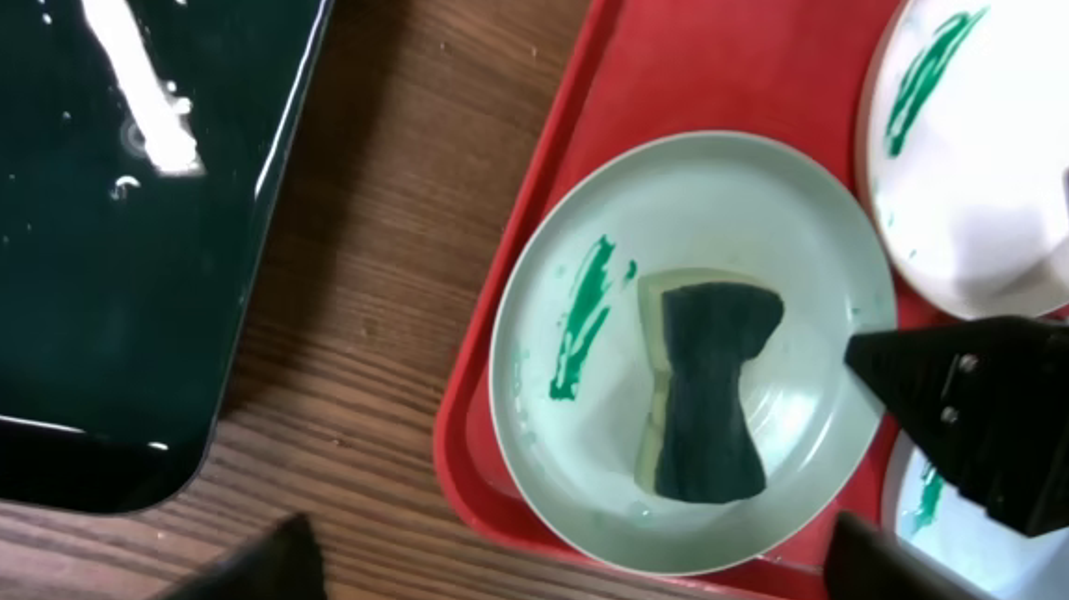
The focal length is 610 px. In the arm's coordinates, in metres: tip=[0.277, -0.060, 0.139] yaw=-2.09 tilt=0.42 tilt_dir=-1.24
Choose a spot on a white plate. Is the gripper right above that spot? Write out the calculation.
White plate: at (1047, 95)
Going straight down, the gripper lands at: (466, 366)
Offset right in the image ≈ 0.282 m
Offset up in the image ≈ 0.122 m
Image right, in the arm's axes = (cos(yaw), sin(yaw)) = (cos(-2.09), sin(-2.09)) = (-0.496, -0.868)
Image up, in the arm's axes = (-sin(yaw), cos(yaw)) = (0.868, -0.496)
Move = offset right × image right + offset up × image up = 0.282 × (-0.496, -0.868) + 0.122 × (0.868, -0.496) = (-0.034, -0.305) m
Goal = tip + move = (0.277, -0.060) + (-0.034, -0.305) = (0.243, -0.365) m
Length of the move = √((-0.034)² + (-0.305)²) = 0.307 m
Lined up (within 0.02 m)? 0.307 ≥ 0.02, so no
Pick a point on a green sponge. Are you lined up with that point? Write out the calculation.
Green sponge: at (712, 314)
Going straight down, the gripper lands at: (466, 366)
Offset right in the image ≈ 0.093 m
Offset up in the image ≈ 0.021 m
Image right, in the arm's axes = (cos(yaw), sin(yaw)) = (cos(-2.09), sin(-2.09)) = (-0.496, -0.868)
Image up, in the arm's axes = (-sin(yaw), cos(yaw)) = (0.868, -0.496)
Move = offset right × image right + offset up × image up = 0.093 × (-0.496, -0.868) + 0.021 × (0.868, -0.496) = (-0.028, -0.091) m
Goal = tip + move = (0.277, -0.060) + (-0.028, -0.091) = (0.249, -0.151) m
Length of the move = √((-0.028)² + (-0.091)²) = 0.095 m
Lined up (within 0.02 m)? 0.095 ≥ 0.02, so no
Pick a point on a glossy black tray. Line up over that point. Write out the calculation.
Glossy black tray: at (125, 221)
Going straight down, the gripper lands at: (466, 366)
Offset right in the image ≈ -0.111 m
Offset up in the image ≈ 0.054 m
Image right, in the arm's axes = (cos(yaw), sin(yaw)) = (cos(-2.09), sin(-2.09)) = (-0.496, -0.868)
Image up, in the arm's axes = (-sin(yaw), cos(yaw)) = (0.868, -0.496)
Move = offset right × image right + offset up × image up = -0.111 × (-0.496, -0.868) + 0.054 × (0.868, -0.496) = (0.102, 0.070) m
Goal = tip + move = (0.277, -0.060) + (0.102, 0.070) = (0.379, 0.010) m
Length of the move = √(0.102² + 0.070²) = 0.124 m
Already lined up (within 0.02 m)? 0.124 ≥ 0.02, so no
